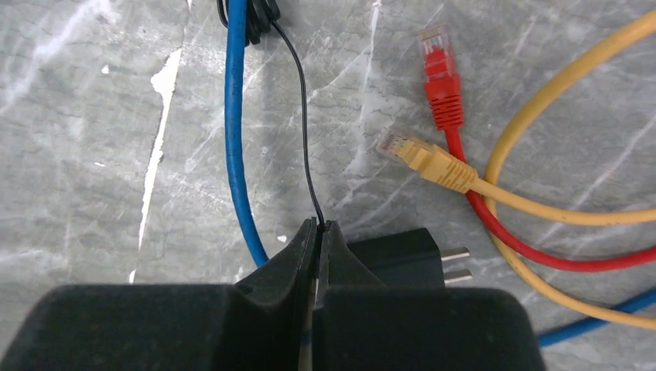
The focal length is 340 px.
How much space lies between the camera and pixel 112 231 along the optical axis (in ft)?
0.558

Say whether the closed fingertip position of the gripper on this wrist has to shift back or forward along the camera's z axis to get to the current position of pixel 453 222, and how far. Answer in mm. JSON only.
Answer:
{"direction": "forward", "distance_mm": 20}

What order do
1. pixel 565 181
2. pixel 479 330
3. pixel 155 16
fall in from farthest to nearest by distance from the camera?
pixel 565 181
pixel 155 16
pixel 479 330

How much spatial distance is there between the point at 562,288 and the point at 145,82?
0.235m

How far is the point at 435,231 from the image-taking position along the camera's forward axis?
171mm

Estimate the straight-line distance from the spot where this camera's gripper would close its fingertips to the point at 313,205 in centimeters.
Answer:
1.8

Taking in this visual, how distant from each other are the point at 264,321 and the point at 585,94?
0.567 feet

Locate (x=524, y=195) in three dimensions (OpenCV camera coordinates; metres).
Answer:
(0.094, 0.006, 0.165)

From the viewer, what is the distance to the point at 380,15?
0.141 meters

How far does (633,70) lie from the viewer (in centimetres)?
14.8

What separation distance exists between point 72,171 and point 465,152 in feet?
0.619

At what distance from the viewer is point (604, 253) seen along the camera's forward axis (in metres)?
0.175

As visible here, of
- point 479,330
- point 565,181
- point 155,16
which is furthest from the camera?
point 565,181

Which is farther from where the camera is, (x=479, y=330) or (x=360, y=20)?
(x=360, y=20)

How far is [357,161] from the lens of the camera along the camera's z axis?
16.0 cm

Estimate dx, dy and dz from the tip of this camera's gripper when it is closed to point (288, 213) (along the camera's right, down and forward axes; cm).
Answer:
(-1.7, -0.4, 1.8)

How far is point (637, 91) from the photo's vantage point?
15.0 centimetres

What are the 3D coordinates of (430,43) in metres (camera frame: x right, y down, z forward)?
(0.040, -0.058, 0.137)

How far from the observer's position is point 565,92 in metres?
0.150

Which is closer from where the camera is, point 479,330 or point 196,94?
point 479,330

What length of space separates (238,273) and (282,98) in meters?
0.094

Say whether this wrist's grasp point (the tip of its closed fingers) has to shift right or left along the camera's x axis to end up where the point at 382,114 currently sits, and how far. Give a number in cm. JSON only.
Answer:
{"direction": "right", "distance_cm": 2.8}

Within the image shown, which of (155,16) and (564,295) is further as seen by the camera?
(564,295)

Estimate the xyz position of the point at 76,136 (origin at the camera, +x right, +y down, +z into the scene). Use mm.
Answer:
(-121, -22, 155)

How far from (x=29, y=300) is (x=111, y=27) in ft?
0.508

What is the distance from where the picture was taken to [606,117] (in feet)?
0.504

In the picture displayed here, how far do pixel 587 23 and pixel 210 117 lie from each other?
17.0cm
